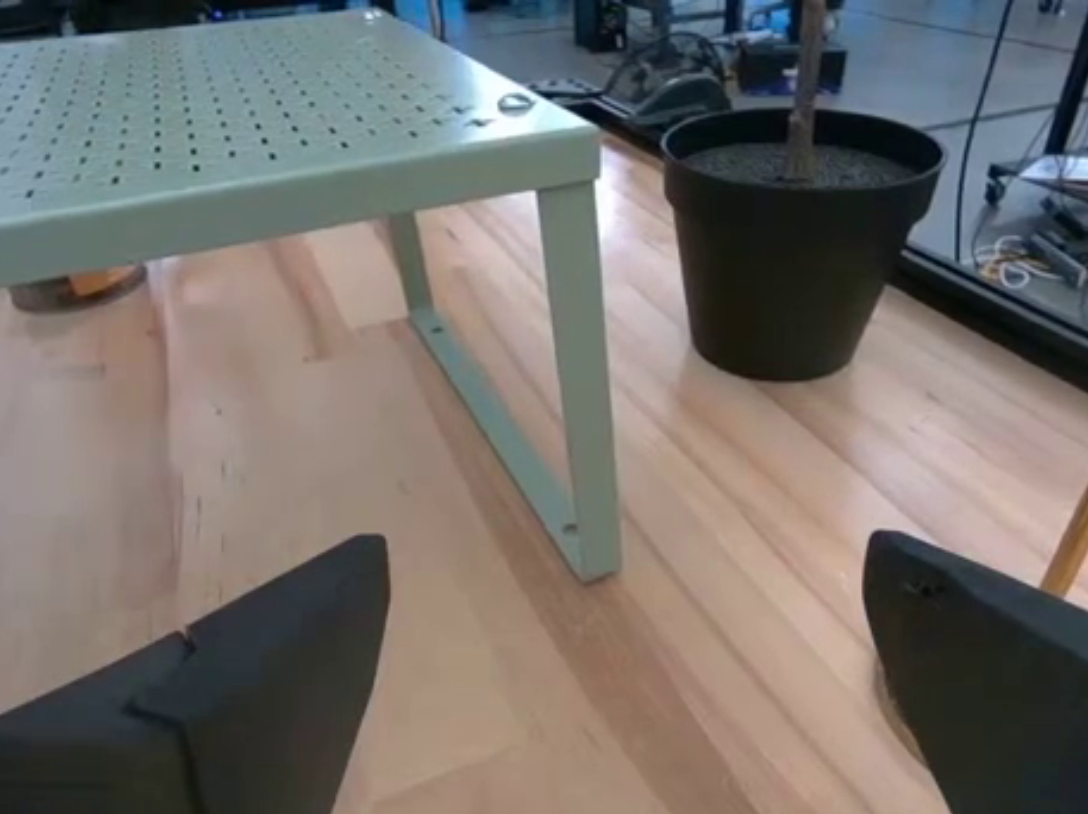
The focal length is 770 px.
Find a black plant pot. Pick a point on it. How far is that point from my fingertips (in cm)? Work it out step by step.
Where the fingertips would meet: pixel (633, 565), depth ~ 10.9 cm
Black plant pot: pixel (789, 248), depth ~ 30.9 cm
Forward = object depth - fingertip depth = 30.9 - 10.9 = 20.0 cm
Right of the fingertips ~ 8.2 cm
Down from the fingertips ~ -9.3 cm
Distance = sqrt(forward**2 + right**2 + down**2) = sqrt(20.0**2 + 8.2**2 + (-9.3)**2) = 23.5 cm
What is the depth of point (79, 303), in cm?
46.6
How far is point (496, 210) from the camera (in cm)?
56.1
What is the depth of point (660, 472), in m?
0.312
